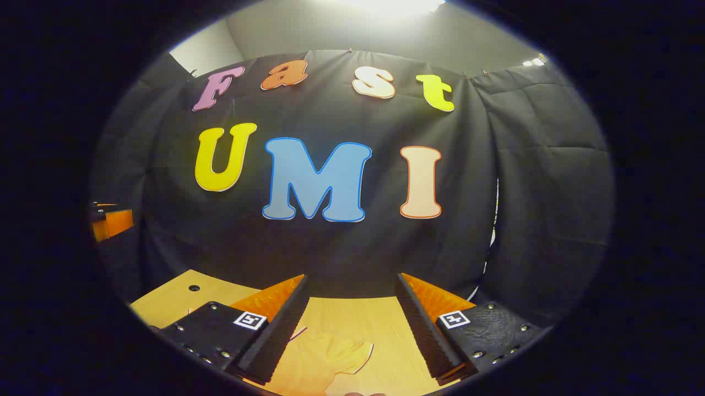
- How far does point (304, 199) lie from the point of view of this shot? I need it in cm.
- The camera is 60.9 centimeters from point (304, 199).
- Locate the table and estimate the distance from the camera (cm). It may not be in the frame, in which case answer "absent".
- (352, 318), 48.5 centimeters
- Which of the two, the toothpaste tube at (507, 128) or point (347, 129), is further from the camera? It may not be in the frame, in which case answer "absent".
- absent
